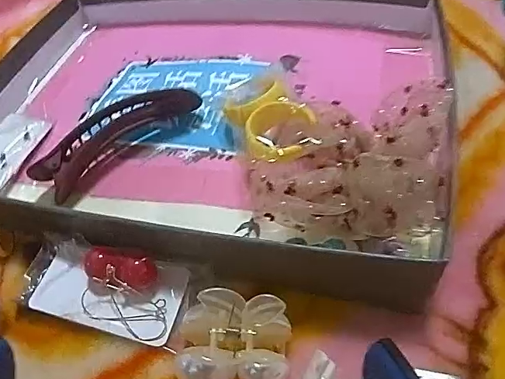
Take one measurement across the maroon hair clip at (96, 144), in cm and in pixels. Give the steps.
Physical size ≈ 9.3 cm
Edge pixels: (44, 181), (177, 88)
Size in pixels = √((177 - 44)² + (181 - 88)²) = 162 px
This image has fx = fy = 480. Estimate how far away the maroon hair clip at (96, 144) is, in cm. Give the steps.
Depth = focal length · physical size / size in pixels = 480 · 9.3 / 162 = 27.6 cm
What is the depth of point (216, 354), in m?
0.173
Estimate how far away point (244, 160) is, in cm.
23.9
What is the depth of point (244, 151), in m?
0.241
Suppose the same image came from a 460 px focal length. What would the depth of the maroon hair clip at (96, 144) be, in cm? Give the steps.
Depth = focal length · physical size / size in pixels = 460 · 9.3 / 162 = 26.4 cm
